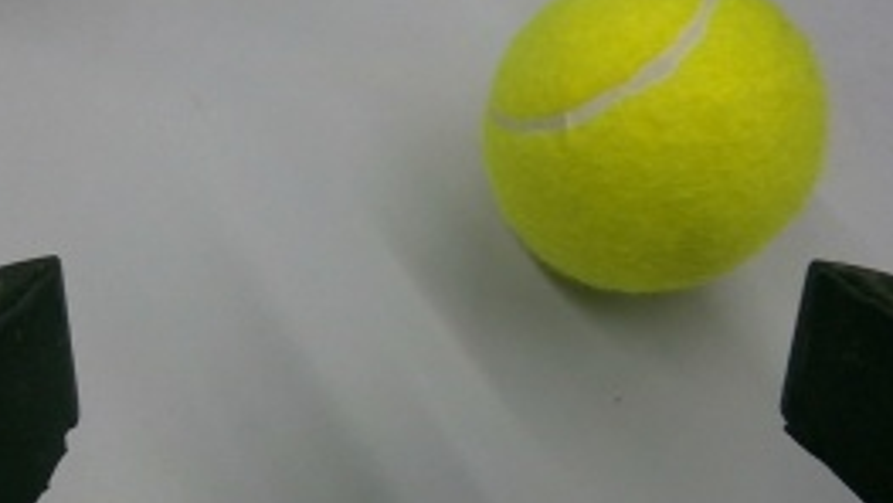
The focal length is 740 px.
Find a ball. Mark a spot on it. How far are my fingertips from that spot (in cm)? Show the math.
Where the fingertips would meet: at (424, 280), depth: about 11.2 cm
Ball: at (657, 127), depth: about 12.4 cm
Forward = object depth - fingertip depth = 12.4 - 11.2 = 1.2 cm
Right of the fingertips: about 4.0 cm
Down from the fingertips: about -2.5 cm
Total distance = sqrt(forward^2 + right^2 + down^2) = sqrt(1.2^2 + 4.0^2 + (-2.5)^2) = 4.9 cm
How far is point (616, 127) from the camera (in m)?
0.126
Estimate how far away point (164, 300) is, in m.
0.175
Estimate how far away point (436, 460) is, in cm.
15.6
